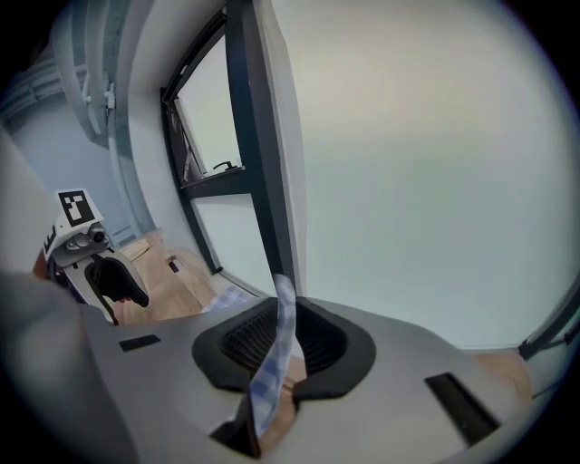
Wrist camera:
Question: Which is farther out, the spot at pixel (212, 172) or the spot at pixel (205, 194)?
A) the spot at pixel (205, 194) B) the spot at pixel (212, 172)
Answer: B)

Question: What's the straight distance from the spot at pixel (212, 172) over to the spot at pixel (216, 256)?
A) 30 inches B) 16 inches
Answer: A)

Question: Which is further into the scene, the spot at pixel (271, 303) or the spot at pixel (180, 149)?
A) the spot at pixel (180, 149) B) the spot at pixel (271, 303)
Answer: A)

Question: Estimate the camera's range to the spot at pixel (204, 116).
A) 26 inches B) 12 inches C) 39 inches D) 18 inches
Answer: A)

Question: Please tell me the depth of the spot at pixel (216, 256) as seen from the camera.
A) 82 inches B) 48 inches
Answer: B)

